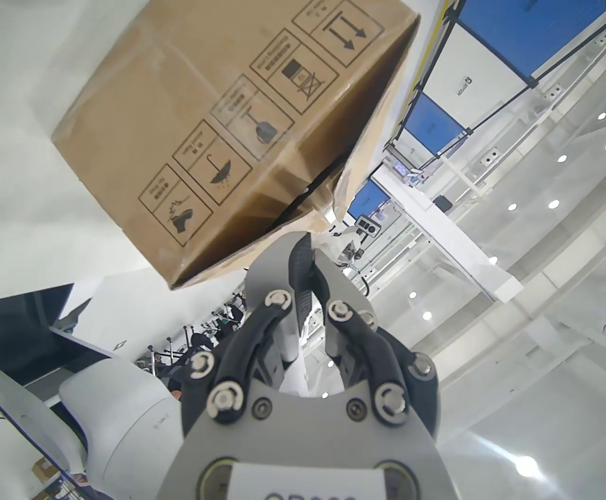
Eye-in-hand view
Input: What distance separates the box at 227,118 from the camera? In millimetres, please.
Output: 145 mm from the camera.
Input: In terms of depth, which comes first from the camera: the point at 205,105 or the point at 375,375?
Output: Going with the point at 375,375.
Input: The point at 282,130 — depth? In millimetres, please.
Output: 141 mm.
